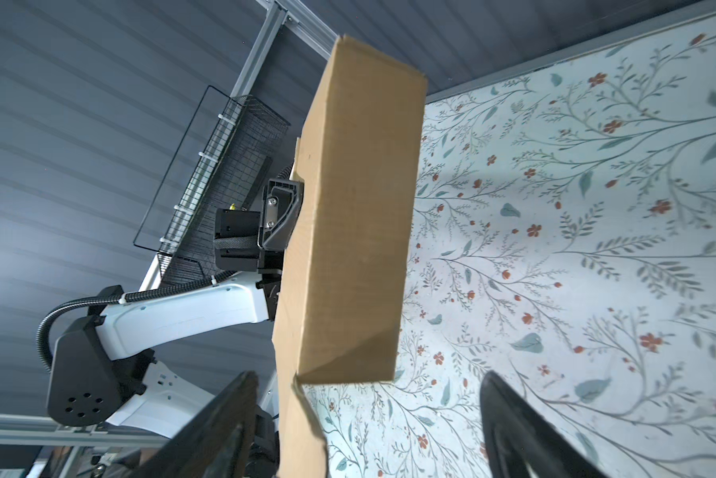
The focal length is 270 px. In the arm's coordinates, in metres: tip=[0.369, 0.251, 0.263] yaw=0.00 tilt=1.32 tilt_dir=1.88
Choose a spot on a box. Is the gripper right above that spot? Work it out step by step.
Box: pixel (356, 158)
Where the gripper would land: (606, 443)
Offset right in the image: about 0.017 m (as if seen from straight overhead; perspective puts the point's pixel left of the landing spot)
Offset up in the image: about 0.088 m
Image right, in the arm's axes = (cos(yaw), sin(yaw)) = (cos(0.00), sin(0.00)) = (1.000, 0.000)
Image up, in the arm's axes = (-sin(yaw), cos(yaw)) = (0.000, 1.000)
Move = offset right * image right + offset up * image up = 0.017 * (1.000, 0.000) + 0.088 * (0.000, 1.000) = (0.017, 0.088) m
Target = tip + move = (0.369, 0.251) + (0.017, 0.088) = (0.386, 0.339) m
Distance to move = sqrt(0.017^2 + 0.088^2) = 0.090 m
Lined up (within 0.02 m)? 0.090 >= 0.02, so no
